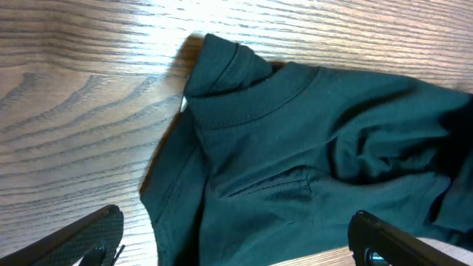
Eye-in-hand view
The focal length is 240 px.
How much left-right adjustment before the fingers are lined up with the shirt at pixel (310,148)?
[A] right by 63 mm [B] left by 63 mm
A

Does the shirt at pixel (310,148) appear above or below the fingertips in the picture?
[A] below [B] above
B

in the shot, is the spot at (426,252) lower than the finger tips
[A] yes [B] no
A

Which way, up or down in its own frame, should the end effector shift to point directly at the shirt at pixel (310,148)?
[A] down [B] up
A

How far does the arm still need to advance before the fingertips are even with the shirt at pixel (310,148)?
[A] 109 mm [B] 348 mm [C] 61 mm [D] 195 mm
A

